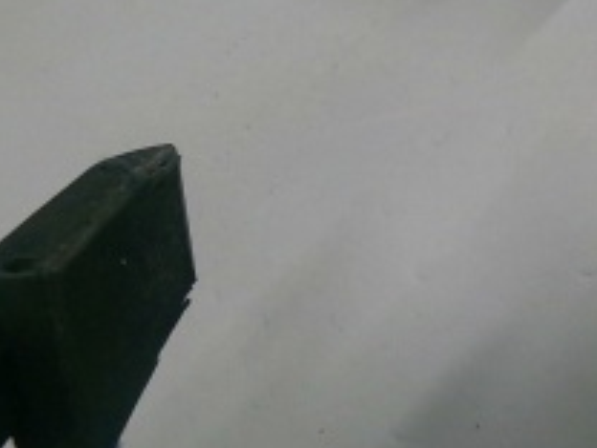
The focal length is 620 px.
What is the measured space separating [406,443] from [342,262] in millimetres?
47

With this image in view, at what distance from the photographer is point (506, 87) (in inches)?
6.25

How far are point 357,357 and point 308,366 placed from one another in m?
0.011

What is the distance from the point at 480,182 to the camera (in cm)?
14.5

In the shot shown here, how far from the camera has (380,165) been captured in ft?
0.533

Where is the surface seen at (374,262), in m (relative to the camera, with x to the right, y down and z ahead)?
(0.018, 0.009, 0.145)

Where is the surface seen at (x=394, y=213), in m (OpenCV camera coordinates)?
(0.024, -0.002, 0.151)

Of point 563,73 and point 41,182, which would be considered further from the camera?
point 41,182

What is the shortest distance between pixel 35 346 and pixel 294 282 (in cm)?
8.4

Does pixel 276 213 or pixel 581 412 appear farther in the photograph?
pixel 276 213

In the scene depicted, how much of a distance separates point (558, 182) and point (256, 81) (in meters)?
0.108

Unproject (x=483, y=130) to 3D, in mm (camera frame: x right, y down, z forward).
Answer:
(48, -24, 154)

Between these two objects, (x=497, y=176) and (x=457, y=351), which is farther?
(x=497, y=176)

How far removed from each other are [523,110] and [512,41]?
27mm

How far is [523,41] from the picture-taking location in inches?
6.52

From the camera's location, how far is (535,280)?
0.125 meters

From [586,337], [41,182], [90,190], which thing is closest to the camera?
[90,190]

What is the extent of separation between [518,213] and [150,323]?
0.084 metres

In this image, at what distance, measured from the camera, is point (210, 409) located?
5.60 inches

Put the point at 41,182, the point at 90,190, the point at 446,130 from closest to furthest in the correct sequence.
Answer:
the point at 90,190, the point at 446,130, the point at 41,182

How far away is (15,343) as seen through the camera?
0.242 feet

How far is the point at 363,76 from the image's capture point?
18.5cm

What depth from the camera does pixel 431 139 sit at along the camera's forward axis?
160 millimetres
